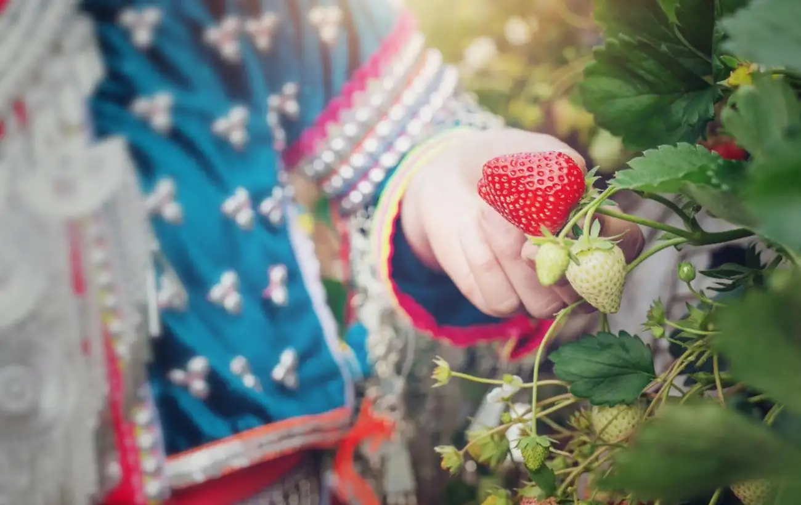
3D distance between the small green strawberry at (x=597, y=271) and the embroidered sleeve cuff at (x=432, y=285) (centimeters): 16.6
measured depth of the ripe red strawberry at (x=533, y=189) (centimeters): 37.8
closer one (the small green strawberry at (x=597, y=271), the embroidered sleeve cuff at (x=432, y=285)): small green strawberry
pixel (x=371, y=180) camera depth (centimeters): 52.9
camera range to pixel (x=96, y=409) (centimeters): 54.7
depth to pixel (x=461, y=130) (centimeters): 49.9
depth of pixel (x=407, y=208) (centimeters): 50.7
